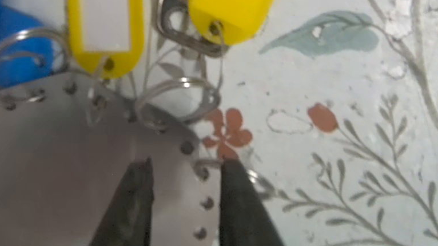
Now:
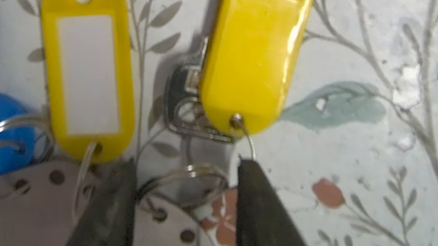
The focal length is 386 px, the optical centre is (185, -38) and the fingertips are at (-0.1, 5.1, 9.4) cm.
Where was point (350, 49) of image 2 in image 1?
out of view
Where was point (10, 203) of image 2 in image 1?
[28, 109]
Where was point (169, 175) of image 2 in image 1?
[168, 87]
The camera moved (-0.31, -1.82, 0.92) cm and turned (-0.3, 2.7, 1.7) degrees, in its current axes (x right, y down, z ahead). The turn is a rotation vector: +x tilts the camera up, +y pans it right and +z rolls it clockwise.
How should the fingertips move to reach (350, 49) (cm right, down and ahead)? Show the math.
Match in image 1: out of view, so can't triangulate
Depth ≈ 10.0 cm
Right of the camera ≈ 4.3 cm
Down from the camera ≈ 2.1 cm
Offset = (right, down, depth) − fingertips = (4.3, 2.1, 10.0) − (-0.1, 5.1, 9.4) = (4.4, -3.0, 0.6) cm
Between the fingers? no
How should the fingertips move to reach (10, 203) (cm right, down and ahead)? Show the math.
Match in image 1: (28, 109)
Lens distortion: small
With the camera's turn undone = (28, 109) rotated by (0.3, -2.7, -1.7) degrees = (11, 115)
Disparity in y = 115 − 203 = -88 px
Pixels from centre = 115 − (-38) = 153 px
Depth = (focal length × move down − pixels from centre × move ahead) / disparity = (386 × (-1.82) − 153 × 0.92) / (-88) = (-702.52 − 140.76) / (-88) = -843.28 / (-88) = 9.6 cm
Right of the camera ≈ -4.3 cm
Down from the camera ≈ 5.6 cm
Offset = (right, down, depth) − fingertips = (-4.3, 5.6, 9.6) − (-0.1, 5.1, 9.4) = (-4.2, 0.5, 0.2) cm
Between the fingers? maybe
